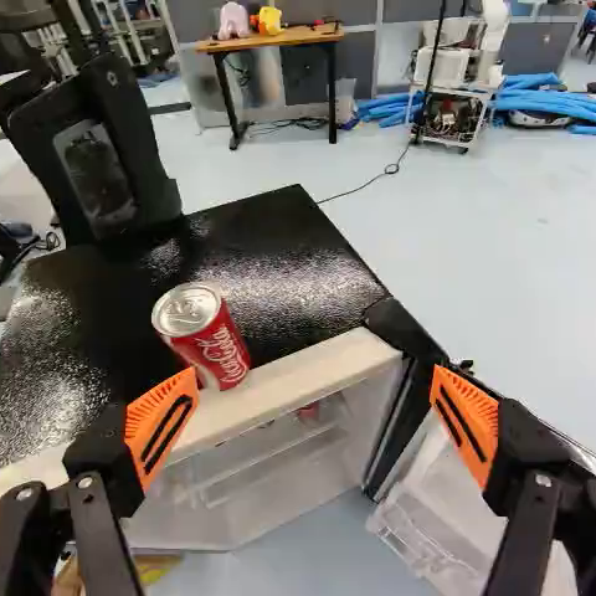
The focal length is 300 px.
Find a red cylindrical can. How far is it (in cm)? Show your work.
Position in the image: (193, 322)
Endpoints: (174, 350), (234, 323)
Apparent span = sqrt((234 - 174)^2 + (350 - 323)^2) = 66 px
Actual span: about 5.0 cm
Distance = focal length * actual span / apparent span = 300 * 5.0 / 66 = 22.7 cm
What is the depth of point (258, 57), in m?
2.48
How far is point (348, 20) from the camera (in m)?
2.30
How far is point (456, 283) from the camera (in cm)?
146.0
